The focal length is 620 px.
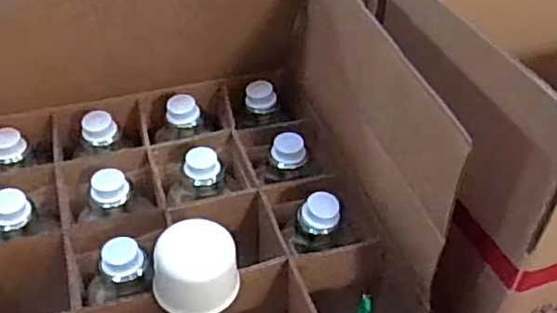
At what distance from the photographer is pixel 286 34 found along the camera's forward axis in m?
0.83

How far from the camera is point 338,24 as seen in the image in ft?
2.19

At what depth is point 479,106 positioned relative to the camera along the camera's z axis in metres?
0.54

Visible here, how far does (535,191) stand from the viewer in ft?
1.64

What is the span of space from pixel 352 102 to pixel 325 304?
24.9 cm

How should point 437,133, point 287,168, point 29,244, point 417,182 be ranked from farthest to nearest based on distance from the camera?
point 287,168 > point 29,244 > point 417,182 > point 437,133

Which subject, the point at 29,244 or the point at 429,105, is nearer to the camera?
the point at 429,105

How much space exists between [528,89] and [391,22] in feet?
0.69

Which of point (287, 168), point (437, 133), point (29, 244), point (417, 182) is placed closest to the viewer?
point (437, 133)

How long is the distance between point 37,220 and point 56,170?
2.47 inches

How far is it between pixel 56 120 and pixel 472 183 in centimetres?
54.0

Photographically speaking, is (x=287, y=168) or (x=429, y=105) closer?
(x=429, y=105)

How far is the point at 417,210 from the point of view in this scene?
578 mm

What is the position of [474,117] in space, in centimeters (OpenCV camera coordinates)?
(17.7, -3.5, 55.2)

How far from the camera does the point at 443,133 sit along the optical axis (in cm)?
49.6

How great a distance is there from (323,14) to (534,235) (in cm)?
34.6

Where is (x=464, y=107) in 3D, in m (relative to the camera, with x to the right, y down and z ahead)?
(0.171, -0.044, 0.562)

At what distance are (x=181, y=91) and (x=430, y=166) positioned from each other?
0.43 m

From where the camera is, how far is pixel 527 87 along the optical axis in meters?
0.48

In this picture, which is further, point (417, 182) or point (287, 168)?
point (287, 168)

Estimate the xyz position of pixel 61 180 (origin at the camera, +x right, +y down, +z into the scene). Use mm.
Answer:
(-256, 29, 736)

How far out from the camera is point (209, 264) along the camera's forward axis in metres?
0.59

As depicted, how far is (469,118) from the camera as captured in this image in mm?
559
